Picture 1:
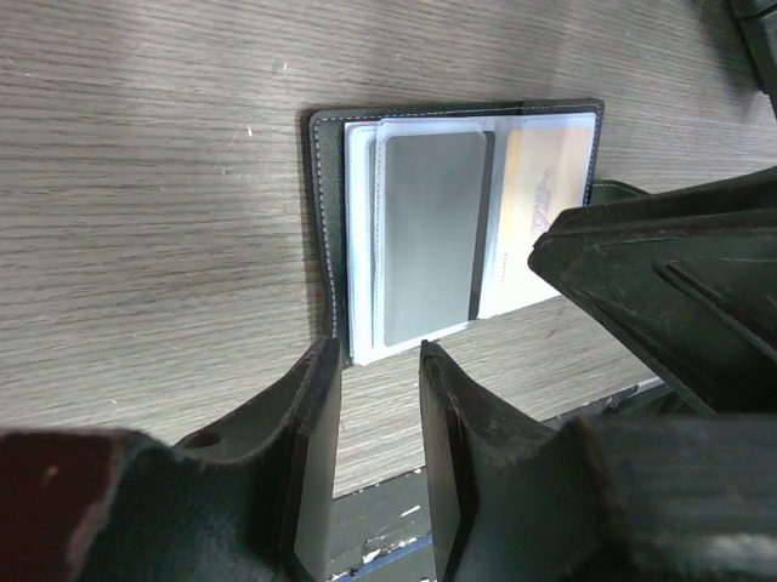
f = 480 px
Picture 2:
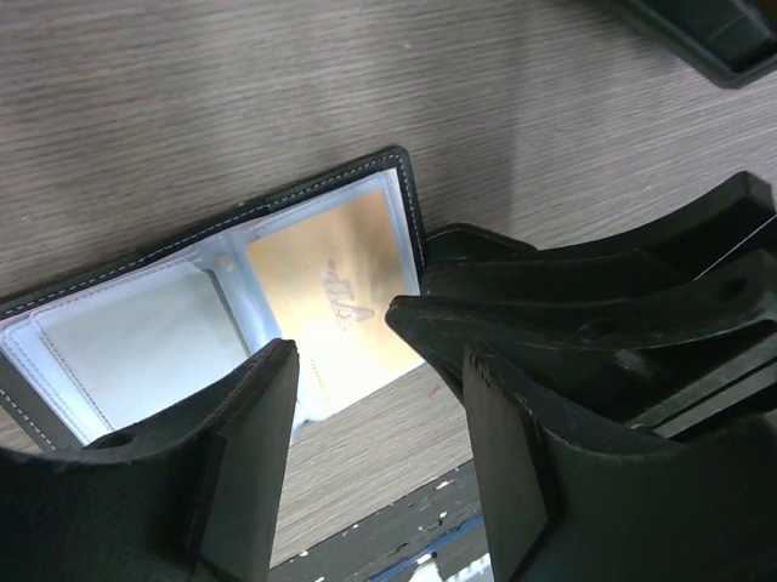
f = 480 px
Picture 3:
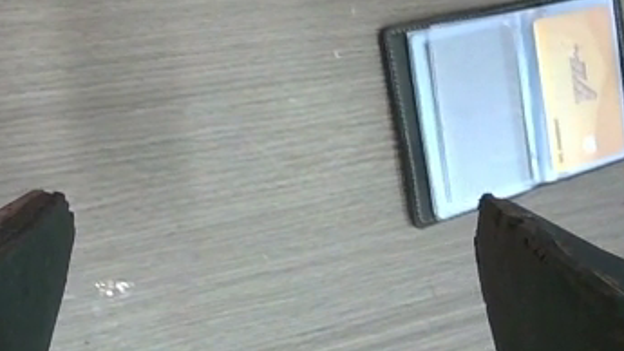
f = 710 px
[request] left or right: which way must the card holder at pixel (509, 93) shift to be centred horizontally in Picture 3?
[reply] left
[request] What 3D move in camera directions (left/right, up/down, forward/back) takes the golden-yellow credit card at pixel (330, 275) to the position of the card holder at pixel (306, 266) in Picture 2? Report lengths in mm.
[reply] left by 8 millimetres, up by 3 millimetres, back by 7 millimetres
